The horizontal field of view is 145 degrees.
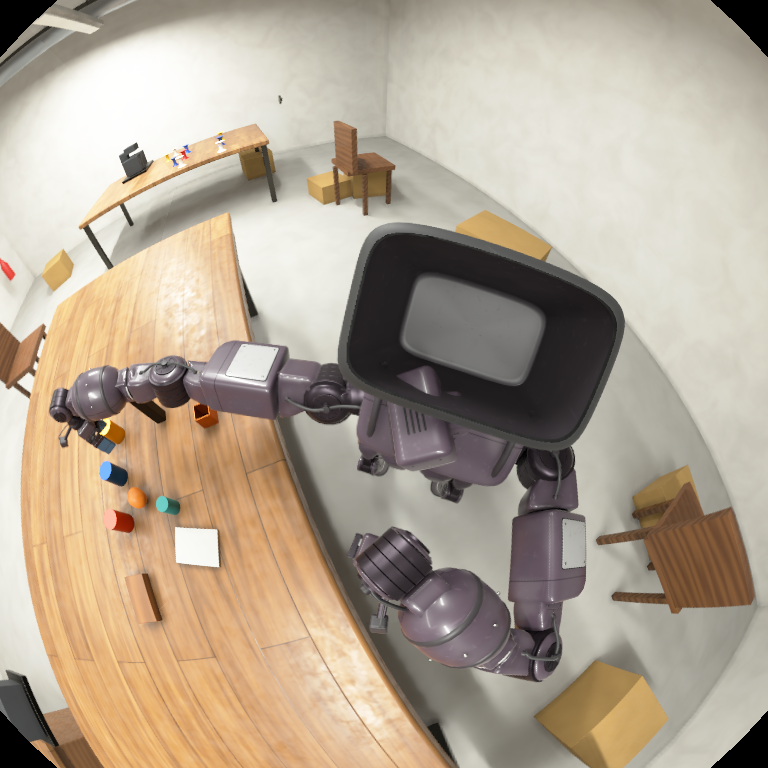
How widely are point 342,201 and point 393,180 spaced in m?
0.863

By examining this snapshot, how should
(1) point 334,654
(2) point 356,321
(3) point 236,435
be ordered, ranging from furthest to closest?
(3) point 236,435
(1) point 334,654
(2) point 356,321

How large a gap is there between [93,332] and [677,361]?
3.975 meters

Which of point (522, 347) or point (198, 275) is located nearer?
point (522, 347)

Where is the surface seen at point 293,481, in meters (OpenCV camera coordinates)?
(-0.231, 0.248, 0.724)

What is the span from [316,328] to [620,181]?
2780 mm

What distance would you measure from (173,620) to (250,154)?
4.918 metres

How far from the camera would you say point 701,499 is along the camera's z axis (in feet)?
4.357

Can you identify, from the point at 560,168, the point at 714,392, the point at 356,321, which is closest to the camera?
the point at 356,321

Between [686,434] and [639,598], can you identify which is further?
[686,434]

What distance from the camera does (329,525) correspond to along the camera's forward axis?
137.5 cm

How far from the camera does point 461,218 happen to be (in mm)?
2770

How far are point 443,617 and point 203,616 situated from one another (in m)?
0.672

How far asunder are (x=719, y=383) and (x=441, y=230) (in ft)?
9.275

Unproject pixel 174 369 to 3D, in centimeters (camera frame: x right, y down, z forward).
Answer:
(-44.8, -3.1, 54.3)

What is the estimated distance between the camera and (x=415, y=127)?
3608 mm

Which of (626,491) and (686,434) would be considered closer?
(626,491)

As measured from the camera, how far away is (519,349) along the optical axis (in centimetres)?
54.2

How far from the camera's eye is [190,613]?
20.09 inches

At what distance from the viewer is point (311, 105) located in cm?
343.6

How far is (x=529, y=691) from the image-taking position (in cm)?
87.6

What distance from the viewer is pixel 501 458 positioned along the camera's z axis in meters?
0.506

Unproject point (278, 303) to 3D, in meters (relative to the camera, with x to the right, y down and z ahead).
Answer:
(-0.776, -0.592, 2.089)
